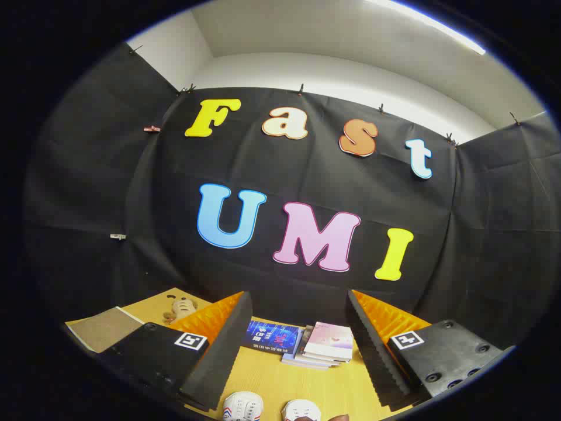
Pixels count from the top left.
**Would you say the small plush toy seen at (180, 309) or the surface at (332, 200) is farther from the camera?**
the surface at (332, 200)

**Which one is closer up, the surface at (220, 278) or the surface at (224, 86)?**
the surface at (220, 278)

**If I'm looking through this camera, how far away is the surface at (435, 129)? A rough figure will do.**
86 centimetres

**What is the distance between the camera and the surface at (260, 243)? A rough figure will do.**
88 centimetres

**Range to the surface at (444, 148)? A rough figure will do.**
80 centimetres

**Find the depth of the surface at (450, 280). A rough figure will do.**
68 centimetres

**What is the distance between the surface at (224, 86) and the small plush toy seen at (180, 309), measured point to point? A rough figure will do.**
161 centimetres

